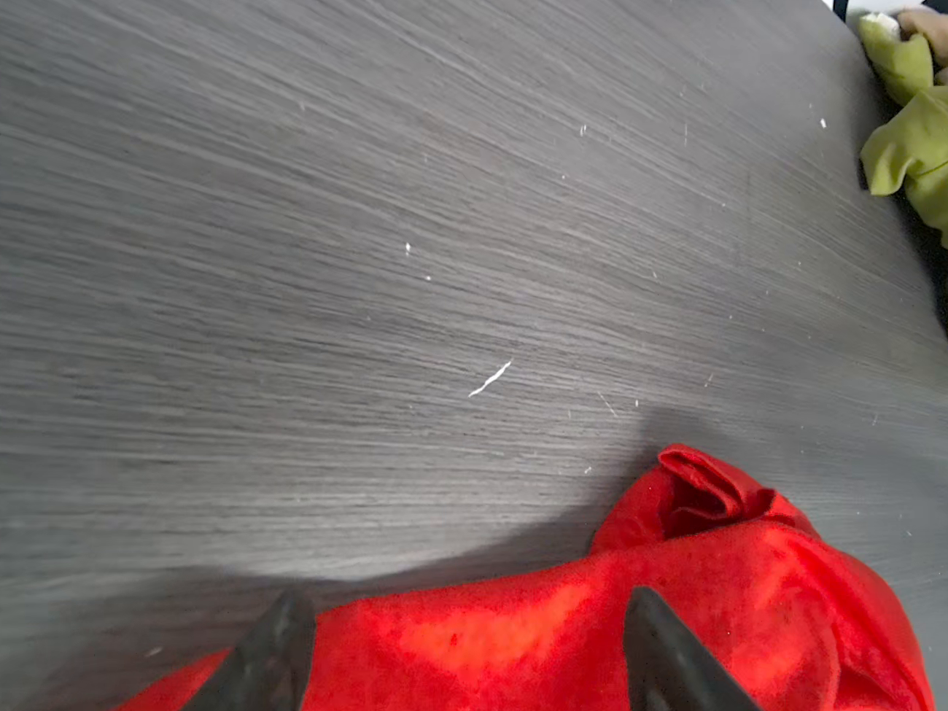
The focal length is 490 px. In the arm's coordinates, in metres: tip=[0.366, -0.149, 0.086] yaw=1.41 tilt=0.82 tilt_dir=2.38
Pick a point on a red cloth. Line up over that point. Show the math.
Red cloth: pixel (467, 686)
Where the gripper would land: (339, 553)
Gap right in the picture ≈ 0.034 m
Gap up in the picture ≈ -0.036 m
Picture right, in the arm's axes = (cos(yaw), sin(yaw)) = (cos(1.41), sin(1.41)) = (0.160, 0.987)
Picture up, in the arm's axes = (-sin(yaw), cos(yaw)) = (-0.987, 0.160)
Move = gap right × picture right + gap up × picture up = 0.034 × (0.160, 0.987) + (-0.036) × (-0.987, 0.160) = (0.041, 0.028) m
New position = tip + move = (0.366, -0.149) + (0.041, 0.028) = (0.407, -0.121) m
Distance to move = √(0.041² + 0.028²) = 0.050 m
Lined up before moving (within 0.02 m)? 0.050 ≥ 0.02, so no
